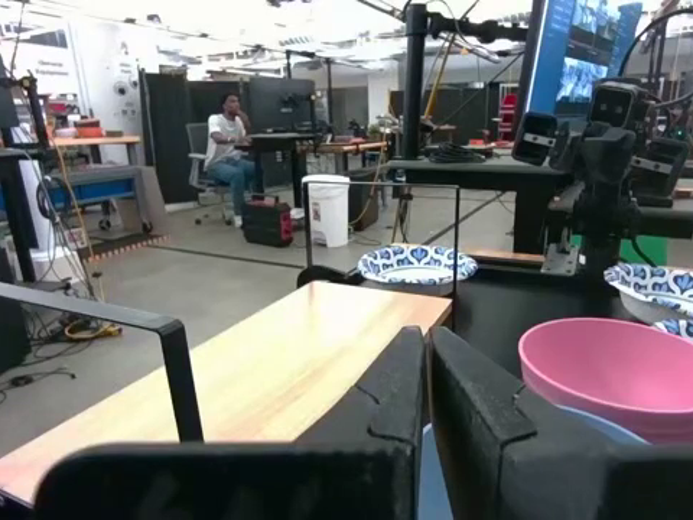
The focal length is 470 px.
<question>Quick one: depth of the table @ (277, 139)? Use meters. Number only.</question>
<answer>4.69</answer>
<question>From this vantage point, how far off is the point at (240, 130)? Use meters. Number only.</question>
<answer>4.85</answer>
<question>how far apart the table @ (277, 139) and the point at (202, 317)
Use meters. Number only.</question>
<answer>2.37</answer>
